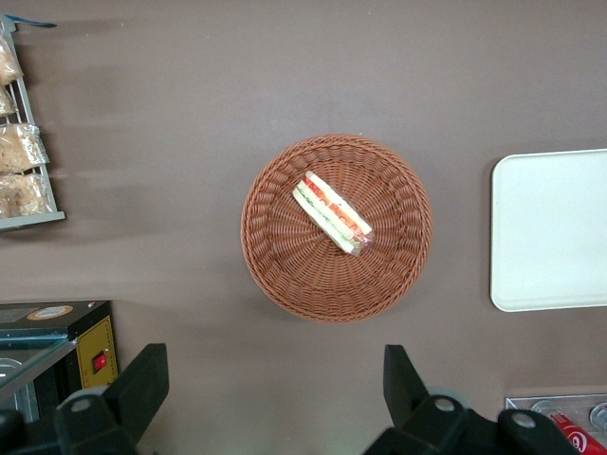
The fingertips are 18.0 inches off the table.
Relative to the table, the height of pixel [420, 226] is 1.9 inches.
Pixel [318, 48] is 0.0 inches above the table.
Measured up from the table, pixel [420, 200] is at 2.2 inches.
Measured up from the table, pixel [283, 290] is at 1.4 inches.
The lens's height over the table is 24.0 inches.
